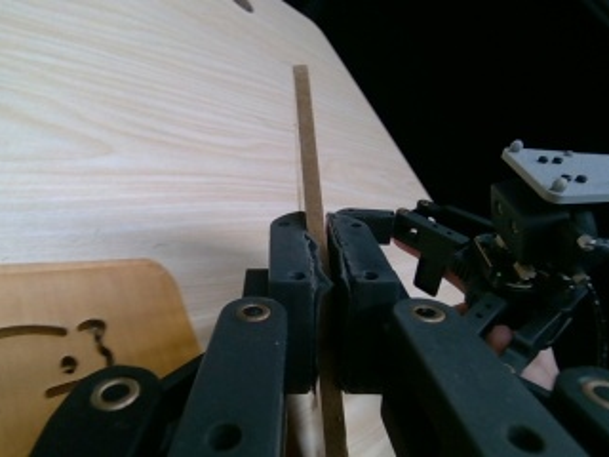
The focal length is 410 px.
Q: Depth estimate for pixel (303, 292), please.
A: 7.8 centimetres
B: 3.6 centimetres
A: A
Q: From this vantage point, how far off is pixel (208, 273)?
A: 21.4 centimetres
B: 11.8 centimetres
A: A
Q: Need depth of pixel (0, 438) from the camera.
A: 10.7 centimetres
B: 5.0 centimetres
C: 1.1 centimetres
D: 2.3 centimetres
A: A
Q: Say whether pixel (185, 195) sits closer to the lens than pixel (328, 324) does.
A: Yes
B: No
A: B
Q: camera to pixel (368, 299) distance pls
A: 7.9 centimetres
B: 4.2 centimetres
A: A
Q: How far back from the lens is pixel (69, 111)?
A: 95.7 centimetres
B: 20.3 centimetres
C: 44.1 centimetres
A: B
